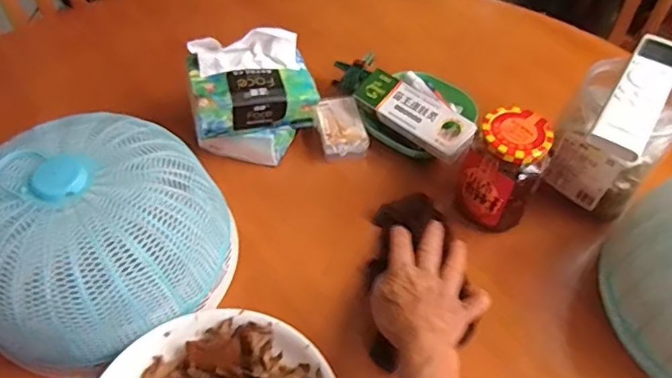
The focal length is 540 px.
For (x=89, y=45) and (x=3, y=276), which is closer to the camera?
(x=3, y=276)

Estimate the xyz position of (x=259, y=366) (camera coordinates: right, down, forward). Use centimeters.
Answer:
(-6.3, 14.8, 44.6)

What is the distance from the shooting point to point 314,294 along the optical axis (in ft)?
1.718

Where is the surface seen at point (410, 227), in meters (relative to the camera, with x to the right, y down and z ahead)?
(0.076, 0.040, 0.552)

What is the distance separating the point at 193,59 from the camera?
1.925ft

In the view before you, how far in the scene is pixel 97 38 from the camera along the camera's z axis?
793 millimetres

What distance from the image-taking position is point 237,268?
0.539m

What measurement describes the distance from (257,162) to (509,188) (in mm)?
278

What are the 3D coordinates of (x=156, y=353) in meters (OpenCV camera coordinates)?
(-0.152, 0.140, 0.458)

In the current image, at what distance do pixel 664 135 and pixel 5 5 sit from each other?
113.8 cm

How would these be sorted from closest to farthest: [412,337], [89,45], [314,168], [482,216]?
[412,337], [482,216], [314,168], [89,45]

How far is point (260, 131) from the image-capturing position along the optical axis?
23.20 inches

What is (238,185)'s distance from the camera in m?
0.599

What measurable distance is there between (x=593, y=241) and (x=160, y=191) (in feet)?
1.441

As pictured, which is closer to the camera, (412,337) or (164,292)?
(412,337)

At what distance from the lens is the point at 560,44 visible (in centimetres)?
77.1

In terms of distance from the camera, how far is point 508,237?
0.566 meters

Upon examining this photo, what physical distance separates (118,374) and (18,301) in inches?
3.90

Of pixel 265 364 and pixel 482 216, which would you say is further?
pixel 482 216

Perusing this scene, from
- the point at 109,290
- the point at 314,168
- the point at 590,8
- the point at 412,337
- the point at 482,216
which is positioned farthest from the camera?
the point at 590,8

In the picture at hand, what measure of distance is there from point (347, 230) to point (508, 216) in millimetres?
165

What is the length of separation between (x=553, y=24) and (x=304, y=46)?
37.0cm

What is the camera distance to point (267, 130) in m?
0.596
